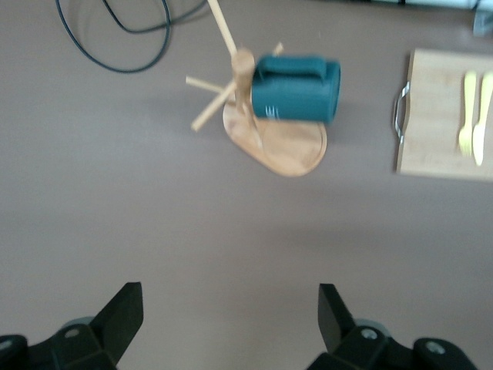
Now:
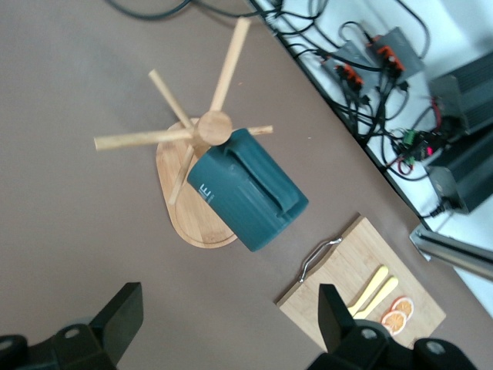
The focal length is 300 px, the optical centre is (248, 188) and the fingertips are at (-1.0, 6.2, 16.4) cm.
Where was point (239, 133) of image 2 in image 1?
[262, 57]
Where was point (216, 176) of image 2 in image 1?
[268, 95]
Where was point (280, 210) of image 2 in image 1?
[320, 79]
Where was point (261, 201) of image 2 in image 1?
[306, 86]
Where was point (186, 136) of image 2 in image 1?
[233, 87]
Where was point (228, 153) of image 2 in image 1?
[263, 75]
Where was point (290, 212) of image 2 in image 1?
[328, 75]
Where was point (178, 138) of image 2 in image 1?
[229, 89]
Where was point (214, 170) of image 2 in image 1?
[265, 94]
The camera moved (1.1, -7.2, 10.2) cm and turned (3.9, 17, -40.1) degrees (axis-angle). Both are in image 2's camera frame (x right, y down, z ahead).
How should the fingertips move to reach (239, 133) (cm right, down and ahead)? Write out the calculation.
In image 1: (262, 57)
Lens distortion: small
Without the rotation = (262, 57) rotated by (-3.9, -17, 40.1) degrees = (252, 89)
Disparity in y = 89 − 133 = -44 px
Pixels from centre = 89 − 188 = -99 px
Depth = (focal length × move down − pixels from centre × move ahead) ÷ disparity = (300 × (-7.2) − (-99) × 10.2) ÷ (-44) = (-2160 − (-1009.8)) ÷ (-44) = -1150.2 ÷ (-44) = 26.1 cm
Right of the camera = (x − centre x) × depth ÷ focal length = (239 − 248) × 26.1 ÷ 300 = -0.8 cm
Down from the camera = (y − centre y) × depth ÷ focal length = (133 − 188) × 26.1 ÷ 300 = -4.8 cm
Offset = (right, down, depth) − fingertips = (-0.8, -4.8, 26.1) − (-1.0, 6.2, 16.4) = (0.2, -11.0, 9.7) cm
Would closing now pinch that exact spot? no
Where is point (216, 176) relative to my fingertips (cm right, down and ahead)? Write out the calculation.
In image 1: (268, 95)
Lens distortion: small
Without the rotation = (268, 95) rotated by (-3.9, -17, 40.1) degrees = (233, 120)
Disparity in y = 120 − 176 = -56 px
Pixels from centre = 120 − 188 = -68 px
Depth = (focal length × move down − pixels from centre × move ahead) ÷ disparity = (300 × (-7.2) − (-68) × 10.2) ÷ (-56) = (-2160 − (-693.6)) ÷ (-56) = -1466.4 ÷ (-56) = 26.2 cm
Right of the camera = (x − centre x) × depth ÷ focal length = (216 − 248) × 26.2 ÷ 300 = -2.8 cm
Down from the camera = (y − centre y) × depth ÷ focal length = (176 − 188) × 26.2 ÷ 300 = -1.0 cm
Offset = (right, down, depth) − fingertips = (-2.8, -1.0, 26.2) − (-1.0, 6.2, 16.4) = (-1.8, -7.2, 9.8) cm
Would closing now pinch that exact spot? no
